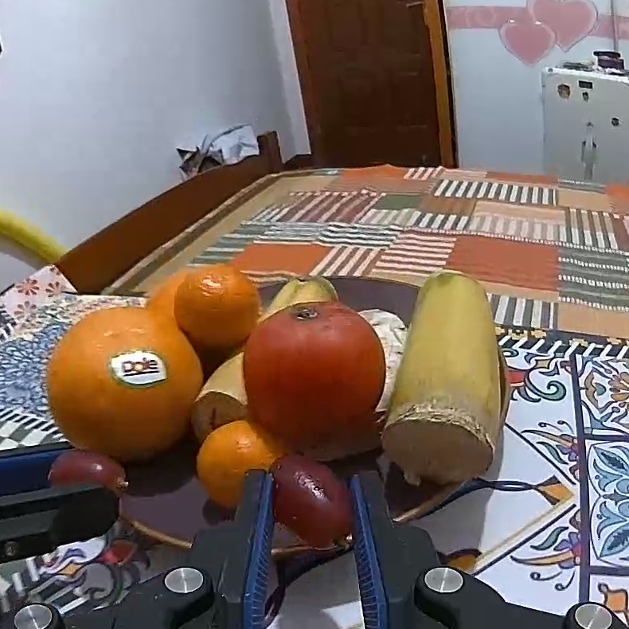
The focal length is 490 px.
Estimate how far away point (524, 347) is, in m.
0.252
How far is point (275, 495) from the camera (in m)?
0.125
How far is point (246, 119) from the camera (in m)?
2.306
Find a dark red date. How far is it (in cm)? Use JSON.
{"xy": [313, 502], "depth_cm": 12.1}
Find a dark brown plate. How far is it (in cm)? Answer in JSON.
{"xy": [167, 506], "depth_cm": 17.9}
